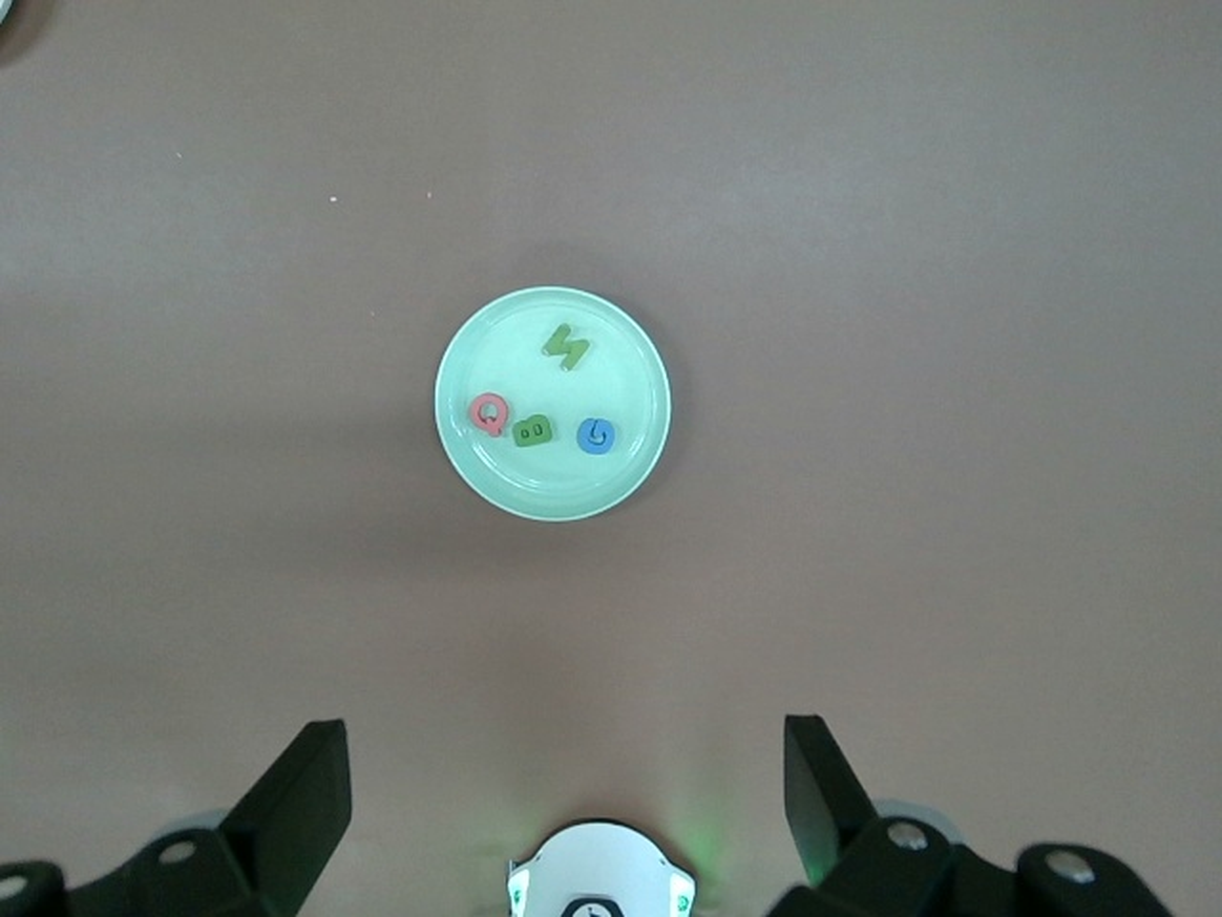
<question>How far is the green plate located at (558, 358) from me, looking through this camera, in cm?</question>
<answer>Approximately 63.2 cm.</answer>
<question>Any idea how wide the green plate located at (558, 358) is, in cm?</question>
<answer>Approximately 19.7 cm.</answer>
